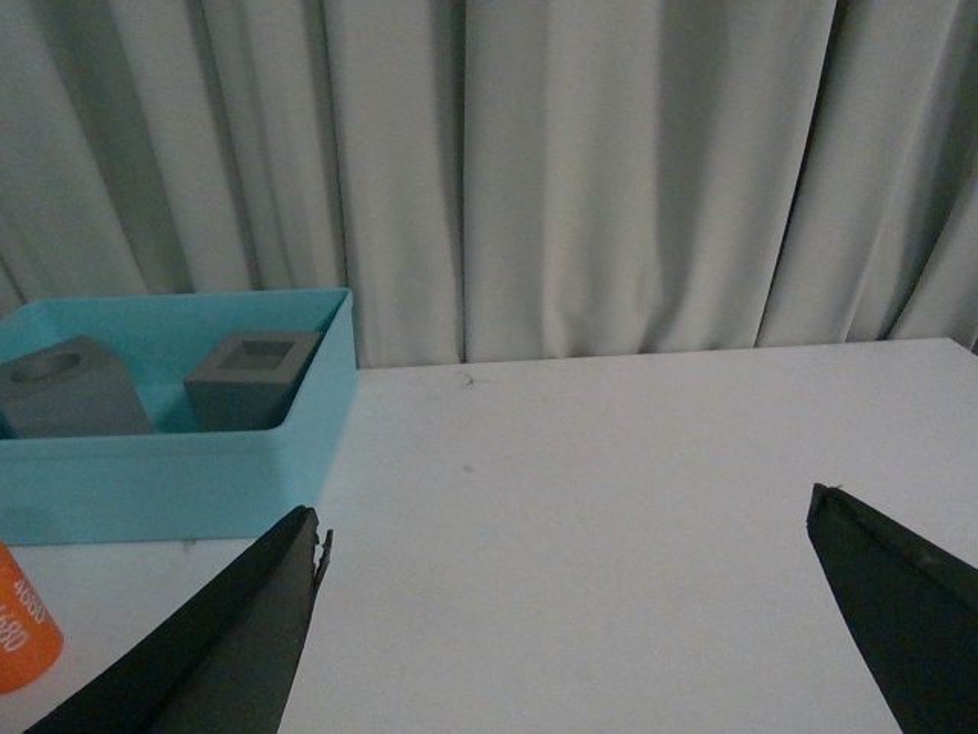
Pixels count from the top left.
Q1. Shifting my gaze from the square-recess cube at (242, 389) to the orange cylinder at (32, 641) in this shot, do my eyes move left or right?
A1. left

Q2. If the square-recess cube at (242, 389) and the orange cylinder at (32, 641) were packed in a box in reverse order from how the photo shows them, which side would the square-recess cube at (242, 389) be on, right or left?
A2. left

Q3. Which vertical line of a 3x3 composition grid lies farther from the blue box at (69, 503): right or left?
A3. right

